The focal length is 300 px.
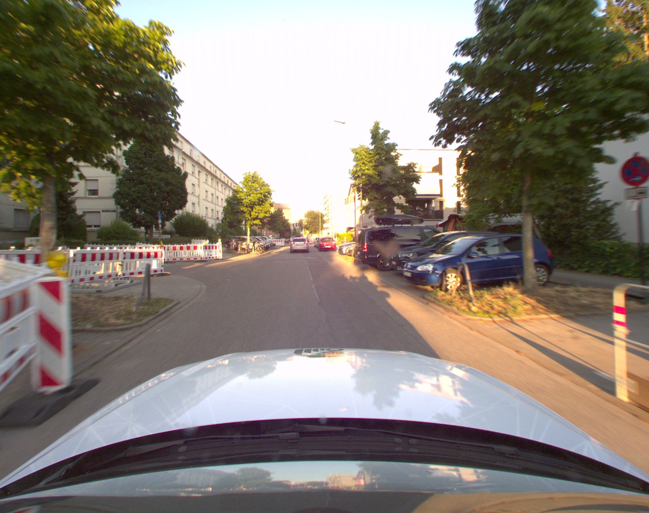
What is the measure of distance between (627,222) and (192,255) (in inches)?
867

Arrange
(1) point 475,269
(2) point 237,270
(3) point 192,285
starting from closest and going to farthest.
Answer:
1. (1) point 475,269
2. (3) point 192,285
3. (2) point 237,270

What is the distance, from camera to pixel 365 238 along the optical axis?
13.2 metres

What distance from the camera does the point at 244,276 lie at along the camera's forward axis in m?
12.1

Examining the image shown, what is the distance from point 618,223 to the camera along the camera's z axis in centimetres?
1159

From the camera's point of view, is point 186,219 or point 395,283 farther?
point 186,219

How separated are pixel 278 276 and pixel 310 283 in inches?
94.7

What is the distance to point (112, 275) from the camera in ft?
33.6

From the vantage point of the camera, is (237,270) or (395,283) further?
(237,270)

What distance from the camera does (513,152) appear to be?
5.83m

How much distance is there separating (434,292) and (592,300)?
2990 mm

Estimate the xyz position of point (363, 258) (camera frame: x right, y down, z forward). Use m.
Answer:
(1.63, 0.07, 13.34)

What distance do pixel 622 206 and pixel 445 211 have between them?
29.5 m

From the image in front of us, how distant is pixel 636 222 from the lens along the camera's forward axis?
11.0 meters

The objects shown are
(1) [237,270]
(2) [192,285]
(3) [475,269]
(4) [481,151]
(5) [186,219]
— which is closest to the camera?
(4) [481,151]

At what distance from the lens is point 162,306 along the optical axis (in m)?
6.69

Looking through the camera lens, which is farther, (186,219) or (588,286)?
(186,219)

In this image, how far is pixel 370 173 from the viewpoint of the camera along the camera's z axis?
1715 cm

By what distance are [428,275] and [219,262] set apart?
1408 centimetres

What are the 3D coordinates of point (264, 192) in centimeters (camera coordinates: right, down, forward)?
(-561, -573, 2725)

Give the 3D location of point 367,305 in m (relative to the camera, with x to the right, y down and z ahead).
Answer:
(0.93, 1.08, 6.94)

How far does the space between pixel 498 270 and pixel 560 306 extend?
7.47 ft

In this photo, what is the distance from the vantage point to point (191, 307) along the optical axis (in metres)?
6.98
